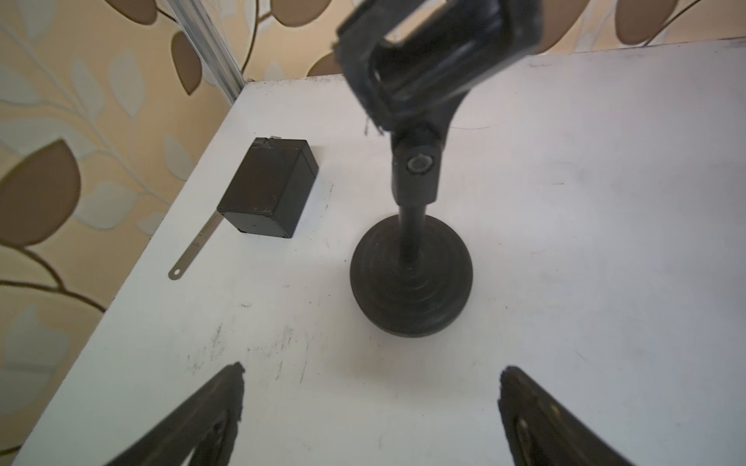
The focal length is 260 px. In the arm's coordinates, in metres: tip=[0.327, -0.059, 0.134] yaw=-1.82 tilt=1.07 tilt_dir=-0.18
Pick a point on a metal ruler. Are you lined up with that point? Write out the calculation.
Metal ruler: at (180, 267)
Going straight down, the gripper lands at: (391, 401)
Offset right in the picture ≈ -0.236 m
Offset up in the picture ≈ 0.126 m
Picture right, in the arm's axes = (cos(yaw), sin(yaw)) = (cos(-1.82), sin(-1.82)) = (-0.247, -0.969)
Picture up, in the arm's axes = (-sin(yaw), cos(yaw)) = (0.969, -0.247)
Move = offset right × picture right + offset up × picture up = -0.236 × (-0.247, -0.969) + 0.126 × (0.969, -0.247) = (0.180, 0.198) m
Goal = tip + move = (0.327, -0.059) + (0.180, 0.198) = (0.507, 0.139) m
Length of the move = √(0.180² + 0.198²) = 0.268 m
Lined up (within 0.02 m)? 0.268 ≥ 0.02, so no
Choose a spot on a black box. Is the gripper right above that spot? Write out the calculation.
Black box: at (265, 196)
Going straight down, the gripper lands at: (391, 401)
Offset right in the picture ≈ -0.119 m
Offset up in the picture ≈ 0.167 m
Picture right, in the arm's axes = (cos(yaw), sin(yaw)) = (cos(-1.82), sin(-1.82)) = (-0.247, -0.969)
Picture up, in the arm's axes = (-sin(yaw), cos(yaw)) = (0.969, -0.247)
Move = offset right × picture right + offset up × picture up = -0.119 × (-0.247, -0.969) + 0.167 × (0.969, -0.247) = (0.191, 0.074) m
Goal = tip + move = (0.327, -0.059) + (0.191, 0.074) = (0.518, 0.015) m
Length of the move = √(0.191² + 0.074²) = 0.205 m
Lined up (within 0.02 m)? 0.205 ≥ 0.02, so no
